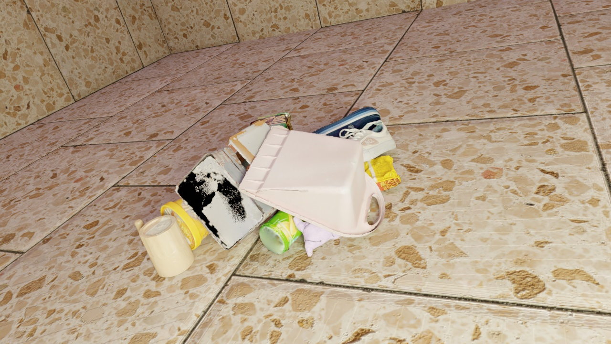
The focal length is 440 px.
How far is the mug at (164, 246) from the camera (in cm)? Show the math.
Endpoints: (153, 218), (180, 273)
Actual size: about 13.1 cm
Size in the image = sqrt((180 - 153)^2 + (273 - 218)^2) = 61 px
Depth = focal length * actual size / size in the image = 440 * 13.1 / 61 = 94.5 cm
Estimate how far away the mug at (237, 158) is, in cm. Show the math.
Endpoints: (225, 146), (247, 170)
Actual size: about 9.5 cm
Size in the image = sqrt((247 - 225)^2 + (170 - 146)^2) = 33 px
Depth = focal length * actual size / size in the image = 440 * 9.5 / 33 = 126.7 cm
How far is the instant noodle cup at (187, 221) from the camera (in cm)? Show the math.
Endpoints: (165, 203), (201, 244)
Actual size: about 12.2 cm
Size in the image = sqrt((201 - 165)^2 + (244 - 203)^2) = 55 px
Depth = focal length * actual size / size in the image = 440 * 12.2 / 55 = 97.6 cm
